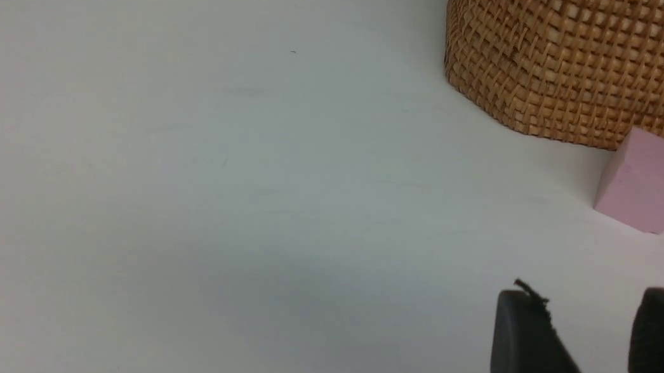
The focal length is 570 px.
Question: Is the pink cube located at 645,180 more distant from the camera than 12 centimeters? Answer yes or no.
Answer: yes

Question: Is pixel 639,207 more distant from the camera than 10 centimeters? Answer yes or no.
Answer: yes

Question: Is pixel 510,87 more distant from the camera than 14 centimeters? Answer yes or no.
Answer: yes

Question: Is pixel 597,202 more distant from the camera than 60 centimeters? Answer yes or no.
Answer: no

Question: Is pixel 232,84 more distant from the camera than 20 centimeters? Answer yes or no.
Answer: yes

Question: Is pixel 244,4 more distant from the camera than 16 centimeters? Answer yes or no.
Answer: yes

